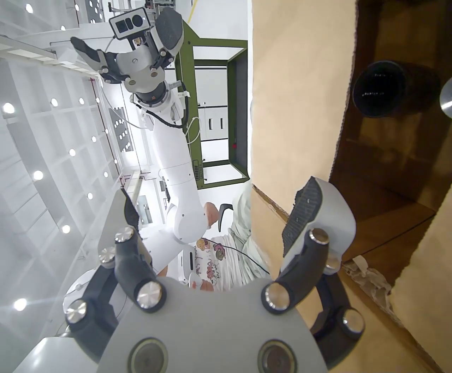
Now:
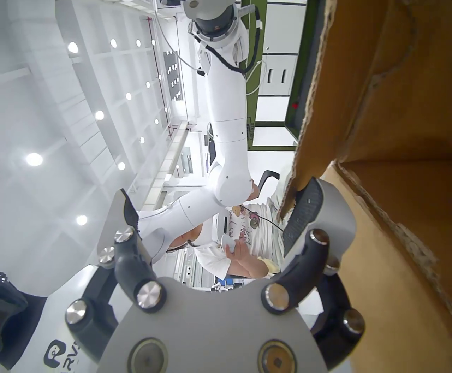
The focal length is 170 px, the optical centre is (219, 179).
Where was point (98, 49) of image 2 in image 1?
[36, 108]
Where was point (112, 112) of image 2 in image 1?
[53, 171]
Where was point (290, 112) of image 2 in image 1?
[231, 151]
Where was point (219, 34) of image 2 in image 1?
[156, 101]
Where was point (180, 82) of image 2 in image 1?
[129, 134]
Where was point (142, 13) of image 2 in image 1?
[85, 74]
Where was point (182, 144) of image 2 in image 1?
[137, 194]
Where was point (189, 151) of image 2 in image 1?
[145, 199]
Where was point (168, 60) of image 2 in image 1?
[114, 115]
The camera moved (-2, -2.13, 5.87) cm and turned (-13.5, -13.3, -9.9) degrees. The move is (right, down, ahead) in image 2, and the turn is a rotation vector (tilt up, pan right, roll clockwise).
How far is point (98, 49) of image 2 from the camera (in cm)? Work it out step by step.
In image 1: (36, 108)
Lens distortion: too large to triangulate
Depth ≈ 423.3 cm
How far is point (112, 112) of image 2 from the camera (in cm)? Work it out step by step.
In image 1: (53, 171)
Lens distortion: too large to triangulate
Depth ≈ 477.9 cm
